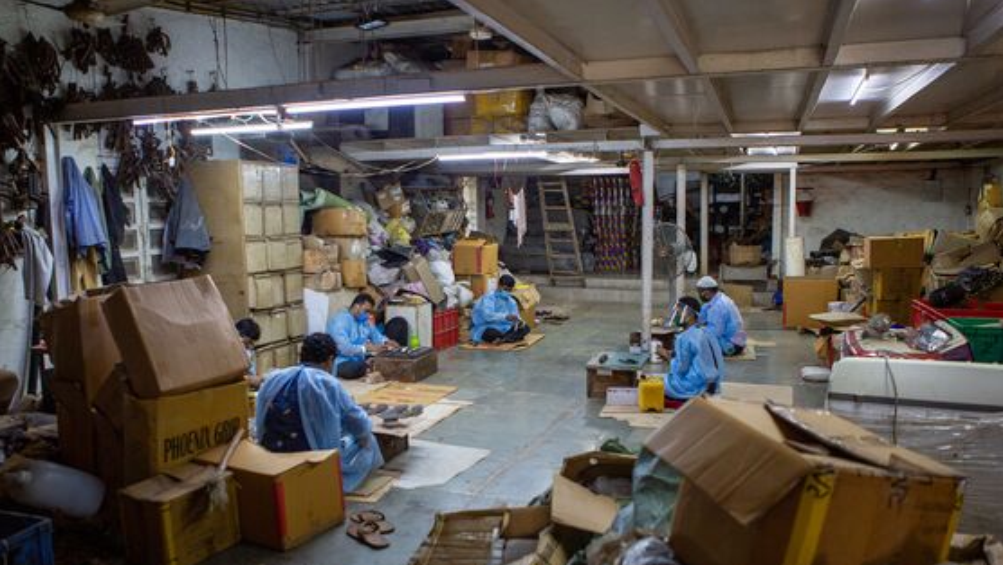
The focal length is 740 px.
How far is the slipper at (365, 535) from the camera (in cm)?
489.1
